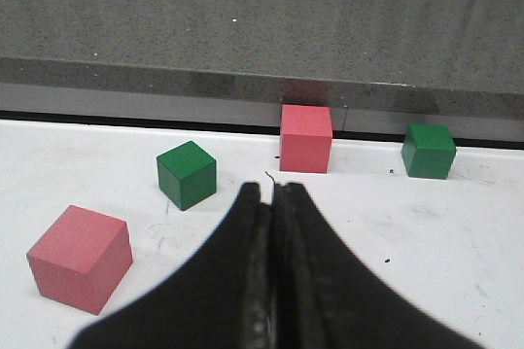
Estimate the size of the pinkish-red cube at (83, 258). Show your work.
True size: about 7.9 cm
Edges: (45, 233), (119, 281)
Size in the image = sqrt((119 - 45)^2 + (281 - 233)^2) = 88 px
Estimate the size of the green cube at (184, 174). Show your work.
True size: about 7.2 cm
Edges: (160, 189), (214, 158)
Size in the image = sqrt((214 - 160)^2 + (189 - 158)^2) = 62 px
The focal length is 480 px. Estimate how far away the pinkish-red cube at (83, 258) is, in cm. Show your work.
Distance from the camera = focal length * true size / size in the image = 480 * 7.9 / 88 = 43.1 cm
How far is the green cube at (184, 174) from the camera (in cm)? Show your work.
Distance from the camera = focal length * true size / size in the image = 480 * 7.2 / 62 = 55.7 cm
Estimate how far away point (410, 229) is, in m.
0.529
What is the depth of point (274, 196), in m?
0.120
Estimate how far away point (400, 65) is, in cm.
63.5
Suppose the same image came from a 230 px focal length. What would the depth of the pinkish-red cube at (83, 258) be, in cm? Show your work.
Distance from the camera = focal length * true size / size in the image = 230 * 7.9 / 88 = 20.6 cm
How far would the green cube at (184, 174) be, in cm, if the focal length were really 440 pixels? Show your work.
Distance from the camera = focal length * true size / size in the image = 440 * 7.2 / 62 = 51.1 cm
